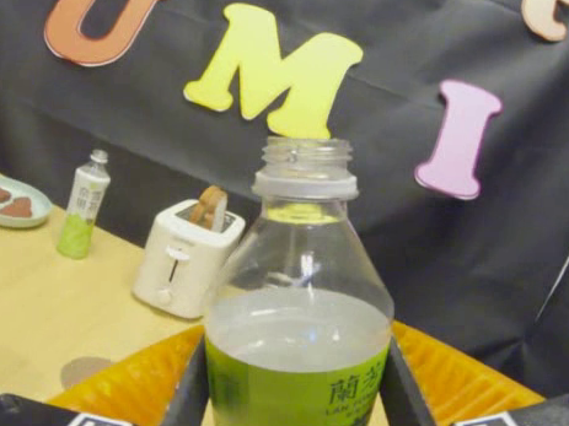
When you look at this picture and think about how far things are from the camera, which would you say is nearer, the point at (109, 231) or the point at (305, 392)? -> The point at (305, 392).
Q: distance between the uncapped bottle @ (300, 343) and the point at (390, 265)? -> ~82.7 cm.
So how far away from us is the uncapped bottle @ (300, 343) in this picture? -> ~10.7 cm.
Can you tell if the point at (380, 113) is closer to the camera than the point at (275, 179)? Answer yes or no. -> No.
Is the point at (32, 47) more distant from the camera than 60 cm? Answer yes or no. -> Yes.
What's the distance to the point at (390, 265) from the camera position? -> ~89.2 cm.
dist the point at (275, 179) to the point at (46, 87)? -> ~95.5 cm.
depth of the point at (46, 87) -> ~79.7 cm.
